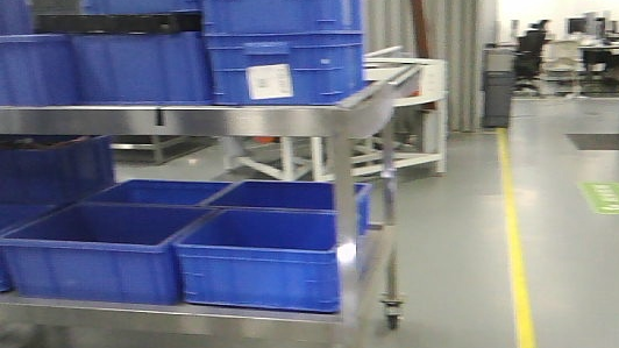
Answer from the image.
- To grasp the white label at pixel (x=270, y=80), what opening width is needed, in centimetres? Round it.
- Looks like 7 centimetres.
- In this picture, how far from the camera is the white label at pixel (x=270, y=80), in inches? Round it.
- Looks like 54 inches.
